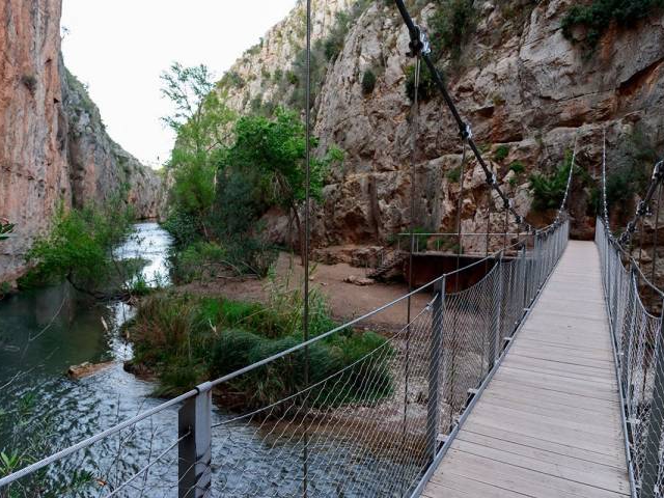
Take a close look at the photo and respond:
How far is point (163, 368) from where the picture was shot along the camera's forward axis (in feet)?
22.6

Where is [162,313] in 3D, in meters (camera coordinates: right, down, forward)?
(-3.21, 1.22, 8.09)

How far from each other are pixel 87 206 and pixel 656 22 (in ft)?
62.6

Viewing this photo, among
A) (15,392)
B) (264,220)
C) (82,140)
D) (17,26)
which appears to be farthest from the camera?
(82,140)

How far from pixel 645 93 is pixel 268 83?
3061 cm

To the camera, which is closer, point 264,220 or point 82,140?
point 264,220

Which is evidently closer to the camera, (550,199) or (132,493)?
(132,493)

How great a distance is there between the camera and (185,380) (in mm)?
6147

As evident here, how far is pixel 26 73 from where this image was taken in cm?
1297

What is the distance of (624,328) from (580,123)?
12693 millimetres

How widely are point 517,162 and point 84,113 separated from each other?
80.6 ft

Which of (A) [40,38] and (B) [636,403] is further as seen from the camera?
(A) [40,38]

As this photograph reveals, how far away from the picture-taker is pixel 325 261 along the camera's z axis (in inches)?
683

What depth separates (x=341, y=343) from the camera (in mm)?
7208

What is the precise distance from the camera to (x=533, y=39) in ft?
50.5

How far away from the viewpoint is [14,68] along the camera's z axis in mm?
12101

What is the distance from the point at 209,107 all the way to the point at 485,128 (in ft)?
45.0

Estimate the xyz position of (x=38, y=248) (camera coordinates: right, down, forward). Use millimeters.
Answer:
(-7357, -13, 10647)

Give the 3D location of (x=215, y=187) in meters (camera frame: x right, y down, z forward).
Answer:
(-5.08, -2.68, 18.69)

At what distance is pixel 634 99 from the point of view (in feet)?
43.4

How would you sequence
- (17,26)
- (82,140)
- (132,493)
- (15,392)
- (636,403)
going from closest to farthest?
(636,403)
(132,493)
(15,392)
(17,26)
(82,140)

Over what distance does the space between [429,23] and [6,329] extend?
1833 cm

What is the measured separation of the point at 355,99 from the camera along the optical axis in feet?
62.9
